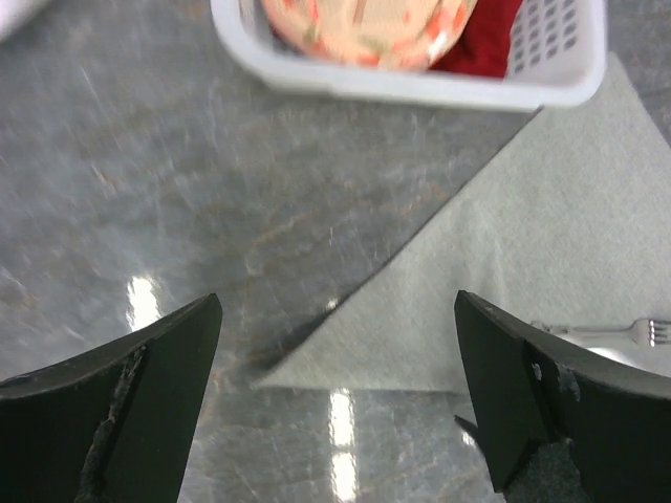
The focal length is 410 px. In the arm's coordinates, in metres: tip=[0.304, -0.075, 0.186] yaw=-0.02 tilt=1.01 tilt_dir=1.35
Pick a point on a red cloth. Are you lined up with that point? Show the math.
Red cloth: pixel (480, 51)
Where the gripper would land if it went straight down: (273, 300)
Offset right in the image ≈ 0.151 m
Offset up in the image ≈ 0.191 m
Image right, in the arm's axes = (cos(yaw), sin(yaw)) = (cos(-0.02), sin(-0.02)) = (1.000, -0.020)
Image up, in the arm's axes = (-sin(yaw), cos(yaw)) = (0.020, 1.000)
Move = offset right · image right + offset up · image up = 0.151 · (1.000, -0.020) + 0.191 · (0.020, 1.000) = (0.155, 0.188) m
Target = tip + move = (0.304, -0.075) + (0.155, 0.188) = (0.459, 0.113) m
Distance to move = √(0.155² + 0.188²) = 0.244 m
Lined up (within 0.02 m)? 0.244 ≥ 0.02, so no
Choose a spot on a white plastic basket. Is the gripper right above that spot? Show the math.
White plastic basket: pixel (558, 52)
Where the gripper would land if it went straight down: (273, 300)
Offset right in the image ≈ 0.198 m
Offset up in the image ≈ 0.182 m
Image right, in the arm's axes = (cos(yaw), sin(yaw)) = (cos(-0.02), sin(-0.02)) = (1.000, -0.020)
Image up, in the arm's axes = (-sin(yaw), cos(yaw)) = (0.020, 1.000)
Move = offset right · image right + offset up · image up = 0.198 · (1.000, -0.020) + 0.182 · (0.020, 1.000) = (0.202, 0.178) m
Target = tip + move = (0.304, -0.075) + (0.202, 0.178) = (0.506, 0.103) m
Distance to move = √(0.202² + 0.178²) = 0.269 m
Lined up (within 0.02 m)? 0.269 ≥ 0.02, so no
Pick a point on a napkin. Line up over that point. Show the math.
Napkin: pixel (558, 235)
Where the gripper would land if it went straight down: (273, 300)
Offset right in the image ≈ 0.276 m
Offset up in the image ≈ 0.060 m
Image right, in the arm's axes = (cos(yaw), sin(yaw)) = (cos(-0.02), sin(-0.02)) = (1.000, -0.020)
Image up, in the arm's axes = (-sin(yaw), cos(yaw)) = (0.020, 1.000)
Move = offset right · image right + offset up · image up = 0.276 · (1.000, -0.020) + 0.060 · (0.020, 1.000) = (0.277, 0.054) m
Target = tip + move = (0.304, -0.075) + (0.277, 0.054) = (0.581, -0.021) m
Distance to move = √(0.277² + 0.054²) = 0.282 m
Lined up already (within 0.02 m)? 0.282 ≥ 0.02, so no
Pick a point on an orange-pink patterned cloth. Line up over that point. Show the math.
Orange-pink patterned cloth: pixel (379, 34)
Where the gripper would land if it went straight down: (273, 300)
Offset right in the image ≈ 0.066 m
Offset up in the image ≈ 0.190 m
Image right, in the arm's axes = (cos(yaw), sin(yaw)) = (cos(-0.02), sin(-0.02)) = (1.000, -0.020)
Image up, in the arm's axes = (-sin(yaw), cos(yaw)) = (0.020, 1.000)
Move = offset right · image right + offset up · image up = 0.066 · (1.000, -0.020) + 0.190 · (0.020, 1.000) = (0.070, 0.189) m
Target = tip + move = (0.304, -0.075) + (0.070, 0.189) = (0.374, 0.114) m
Distance to move = √(0.070² + 0.189²) = 0.202 m
Lined up already (within 0.02 m)? 0.202 ≥ 0.02, so no
